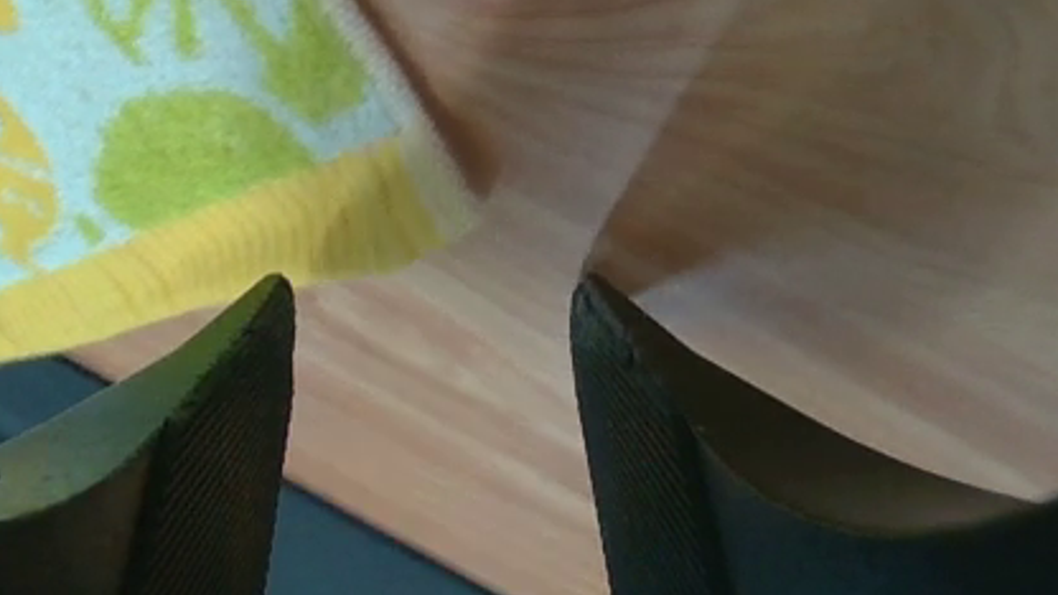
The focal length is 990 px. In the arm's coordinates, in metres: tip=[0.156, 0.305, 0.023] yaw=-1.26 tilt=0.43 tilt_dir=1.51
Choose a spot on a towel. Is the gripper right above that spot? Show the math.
Towel: at (11, 75)
Where the gripper would land: (461, 264)
Offset right in the image ~ -0.082 m
Offset up in the image ~ 0.017 m
Image right, in the arm's axes = (cos(yaw), sin(yaw)) = (cos(-1.26), sin(-1.26)) = (0.306, -0.952)
Image up, in the arm's axes = (-sin(yaw), cos(yaw)) = (0.952, 0.306)
Move = offset right * image right + offset up * image up = -0.082 * (0.306, -0.952) + 0.017 * (0.952, 0.306) = (-0.009, 0.083) m
Target = tip + move = (0.156, 0.305) + (-0.009, 0.083) = (0.147, 0.388) m
Distance to move = sqrt((-0.009)**2 + 0.083**2) = 0.083 m
Lined up (within 0.02 m)? 0.083 >= 0.02, so no
